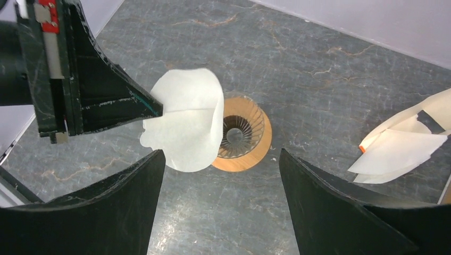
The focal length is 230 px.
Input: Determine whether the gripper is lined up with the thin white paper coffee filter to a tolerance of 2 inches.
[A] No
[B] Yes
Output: [A]
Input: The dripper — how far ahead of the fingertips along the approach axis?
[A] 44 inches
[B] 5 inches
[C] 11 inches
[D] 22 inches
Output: [B]
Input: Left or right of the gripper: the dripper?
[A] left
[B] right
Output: [B]
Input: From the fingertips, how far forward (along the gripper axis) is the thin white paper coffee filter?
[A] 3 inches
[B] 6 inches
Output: [A]
